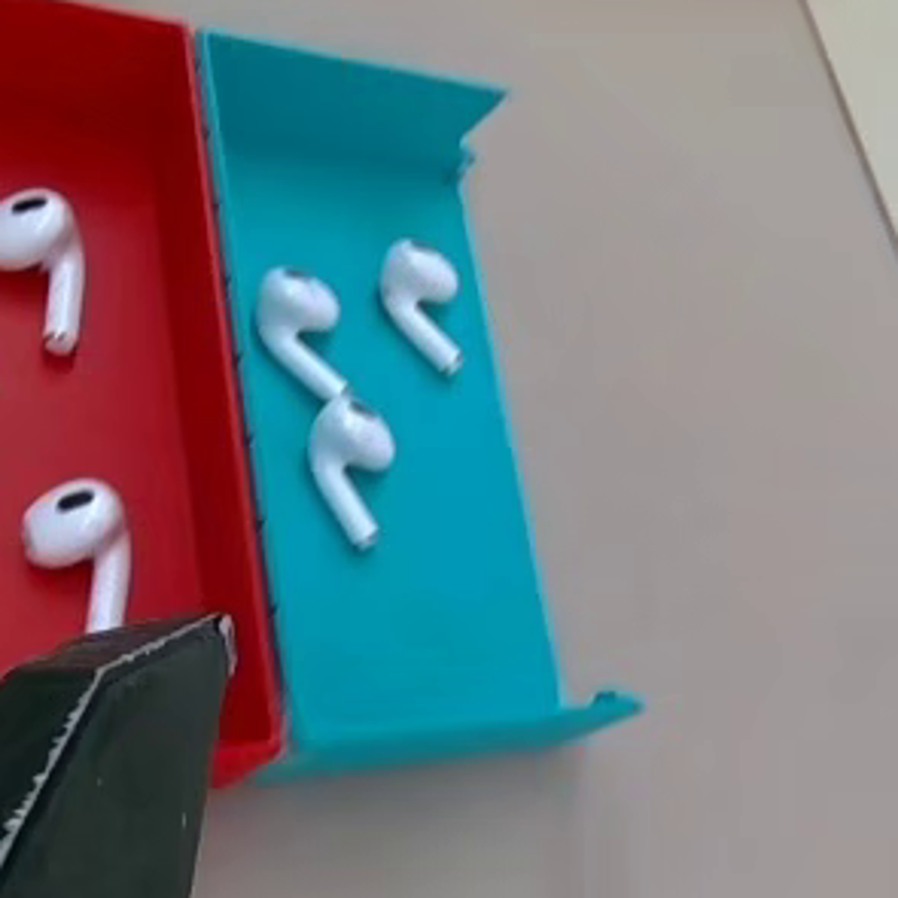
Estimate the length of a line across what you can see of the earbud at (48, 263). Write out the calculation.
Actual span ≈ 2.5 cm
Edges: (5, 198), (80, 309)
Span in pixels = √((80 − 5)² + (309 − 198)²) = 134 px
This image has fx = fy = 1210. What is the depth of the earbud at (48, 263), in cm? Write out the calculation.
Depth = focal length × actual span / span in pixels = 1210 × 2.5 / 134 = 22.6 cm
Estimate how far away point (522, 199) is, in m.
0.314
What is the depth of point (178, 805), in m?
0.088
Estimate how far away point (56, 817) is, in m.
0.066
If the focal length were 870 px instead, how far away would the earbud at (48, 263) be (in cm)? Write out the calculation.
Depth = focal length × actual span / span in pixels = 870 × 2.5 / 134 = 16.2 cm
